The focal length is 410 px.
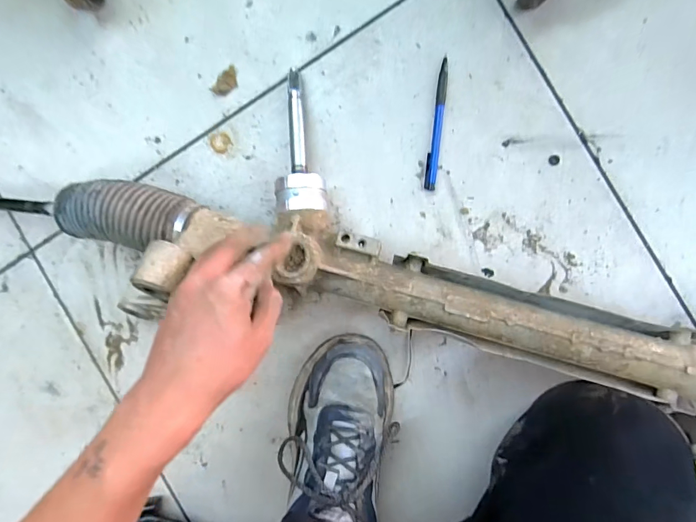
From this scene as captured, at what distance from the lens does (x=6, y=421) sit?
20.32 inches

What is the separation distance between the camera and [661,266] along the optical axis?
412 millimetres

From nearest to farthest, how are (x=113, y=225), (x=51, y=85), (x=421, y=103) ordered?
(x=113, y=225)
(x=421, y=103)
(x=51, y=85)

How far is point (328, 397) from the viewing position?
41.6 cm

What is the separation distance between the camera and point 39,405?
0.512 meters

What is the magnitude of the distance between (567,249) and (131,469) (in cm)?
42.5

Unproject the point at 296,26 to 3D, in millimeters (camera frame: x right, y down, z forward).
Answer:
(-57, -258, 447)

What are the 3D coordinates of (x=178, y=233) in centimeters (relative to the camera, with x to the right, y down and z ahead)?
(-16.2, -2.7, 38.7)

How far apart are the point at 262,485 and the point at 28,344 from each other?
0.340 metres

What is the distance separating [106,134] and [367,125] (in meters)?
0.313

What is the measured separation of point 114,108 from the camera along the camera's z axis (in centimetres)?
48.0

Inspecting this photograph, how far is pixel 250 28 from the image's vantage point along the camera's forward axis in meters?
0.452

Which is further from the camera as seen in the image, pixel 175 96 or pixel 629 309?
pixel 175 96

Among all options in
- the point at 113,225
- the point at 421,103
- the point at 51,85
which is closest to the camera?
the point at 113,225

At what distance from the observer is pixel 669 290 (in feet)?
1.349

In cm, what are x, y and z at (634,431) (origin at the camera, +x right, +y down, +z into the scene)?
(21.8, 13.0, 30.9)

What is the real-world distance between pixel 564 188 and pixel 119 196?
0.448 metres

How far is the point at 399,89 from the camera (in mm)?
437

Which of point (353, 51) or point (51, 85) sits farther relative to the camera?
point (51, 85)

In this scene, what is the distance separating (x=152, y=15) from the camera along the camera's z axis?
467mm

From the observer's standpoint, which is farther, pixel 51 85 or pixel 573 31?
pixel 51 85

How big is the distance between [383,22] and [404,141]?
12.7cm

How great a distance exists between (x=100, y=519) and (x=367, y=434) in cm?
23.6
